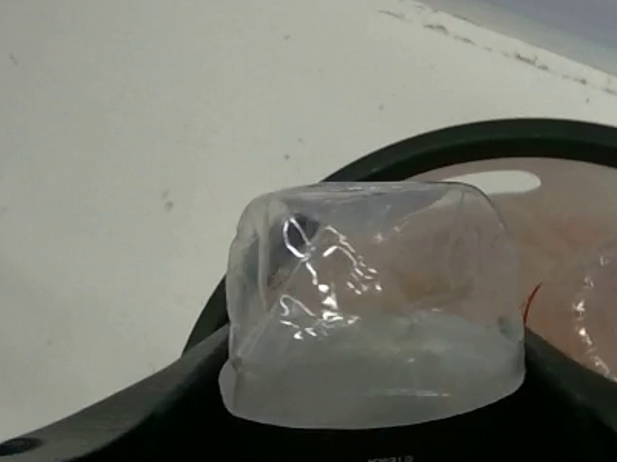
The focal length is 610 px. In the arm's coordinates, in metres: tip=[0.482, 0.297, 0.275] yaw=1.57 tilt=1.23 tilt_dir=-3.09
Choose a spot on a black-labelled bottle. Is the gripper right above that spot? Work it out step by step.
Black-labelled bottle: pixel (368, 282)
Spot straight below the gripper: (374, 318)
Gap right in the picture ≈ 0.004 m
Gap up in the picture ≈ 0.001 m
Picture right, in the arm's axes = (cos(yaw), sin(yaw)) = (cos(1.57), sin(1.57)) = (0.001, 1.000)
Picture up, in the arm's axes = (-sin(yaw), cos(yaw)) = (-1.000, 0.001)
Move = gap right · picture right + gap up · picture up = 0.004 · (0.001, 1.000) + 0.001 · (-1.000, 0.001) = (-0.001, 0.004) m
Goal = tip + move = (0.482, 0.297) + (-0.001, 0.004) = (0.481, 0.301) m
Distance to move = √((-0.001)² + 0.004²) = 0.004 m
Lined up (within 0.02 m)? 0.004 < 0.02, so yes
